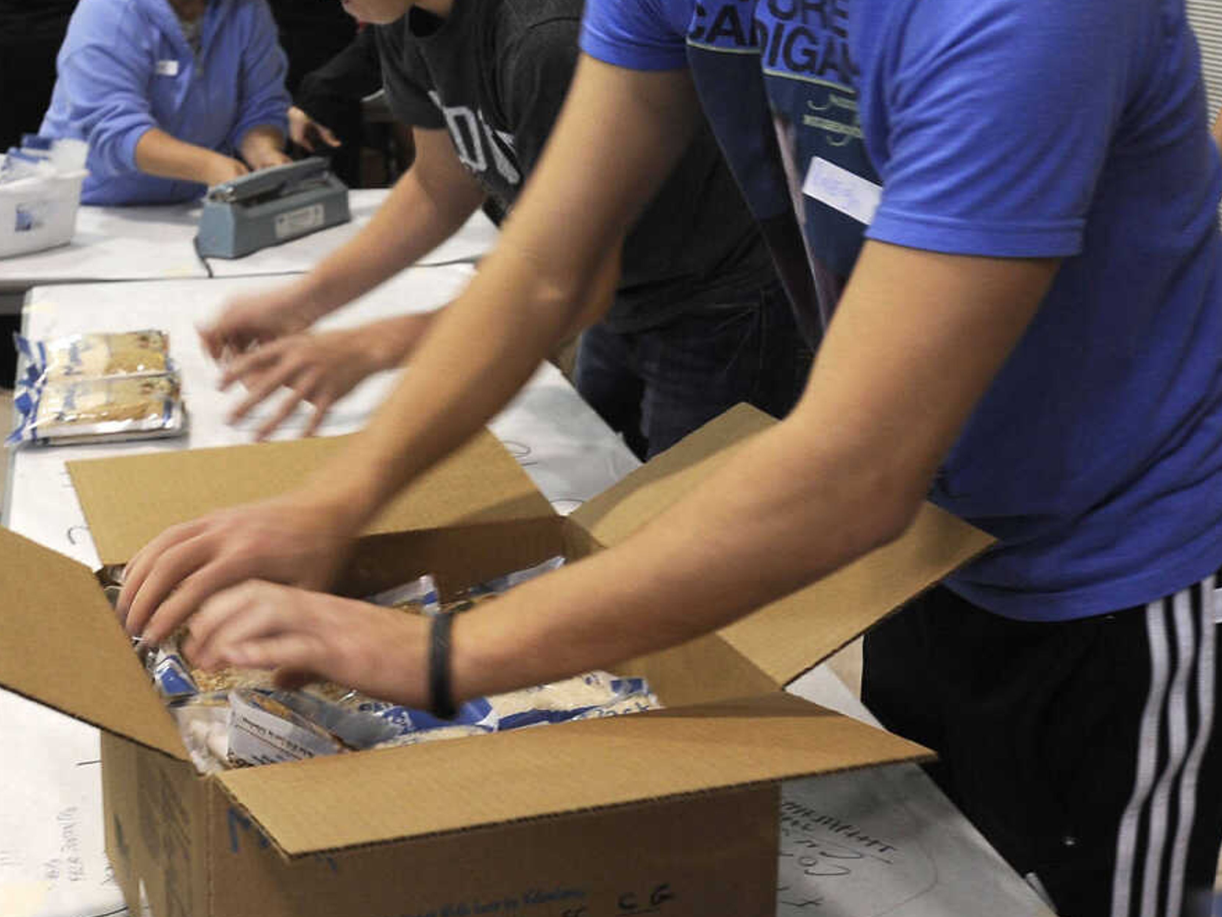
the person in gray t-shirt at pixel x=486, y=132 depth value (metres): 2.54
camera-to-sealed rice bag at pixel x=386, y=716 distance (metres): 1.77
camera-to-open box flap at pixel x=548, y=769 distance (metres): 1.55
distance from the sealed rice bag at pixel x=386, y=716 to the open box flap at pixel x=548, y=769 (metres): 0.25
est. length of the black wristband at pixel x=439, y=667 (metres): 0.07
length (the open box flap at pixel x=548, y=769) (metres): 0.42
